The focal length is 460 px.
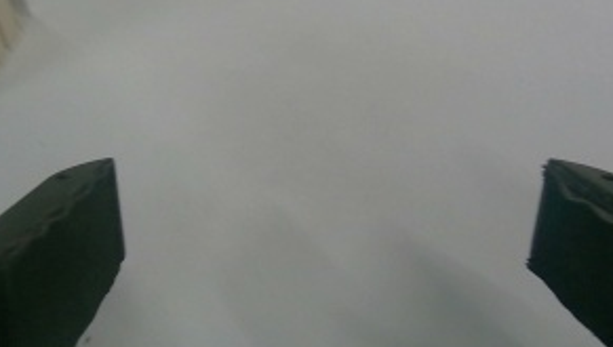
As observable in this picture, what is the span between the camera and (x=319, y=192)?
0.138 meters

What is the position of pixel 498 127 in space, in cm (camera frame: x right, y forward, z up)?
(6.2, 15.0, 1.5)

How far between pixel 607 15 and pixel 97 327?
0.203m

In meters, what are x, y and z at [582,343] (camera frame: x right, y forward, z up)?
(0.069, 0.120, -0.043)

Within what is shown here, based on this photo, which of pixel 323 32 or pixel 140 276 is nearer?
pixel 140 276

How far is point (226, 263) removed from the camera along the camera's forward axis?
0.127 m

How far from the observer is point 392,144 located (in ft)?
0.480

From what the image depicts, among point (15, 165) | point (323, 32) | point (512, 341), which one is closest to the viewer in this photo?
point (512, 341)

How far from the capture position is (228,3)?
0.575 feet

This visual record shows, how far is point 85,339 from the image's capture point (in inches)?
4.59

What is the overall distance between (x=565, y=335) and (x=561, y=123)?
0.067 metres

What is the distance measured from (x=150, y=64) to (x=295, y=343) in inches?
4.21

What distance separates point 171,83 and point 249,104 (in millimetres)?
29

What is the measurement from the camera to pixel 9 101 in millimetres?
151

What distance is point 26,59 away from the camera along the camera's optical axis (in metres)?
0.160

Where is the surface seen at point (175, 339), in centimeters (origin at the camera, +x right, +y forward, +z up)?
(-3.4, 11.8, -4.3)

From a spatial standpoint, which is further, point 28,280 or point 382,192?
point 382,192

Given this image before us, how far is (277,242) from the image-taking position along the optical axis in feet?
0.427

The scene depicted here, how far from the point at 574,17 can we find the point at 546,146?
6.2 cm

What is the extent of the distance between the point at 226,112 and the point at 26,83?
74 mm

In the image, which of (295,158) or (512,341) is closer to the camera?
(512,341)

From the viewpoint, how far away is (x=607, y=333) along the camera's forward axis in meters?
0.077

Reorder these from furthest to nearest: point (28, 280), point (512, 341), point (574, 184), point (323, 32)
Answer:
point (323, 32) > point (512, 341) > point (574, 184) > point (28, 280)
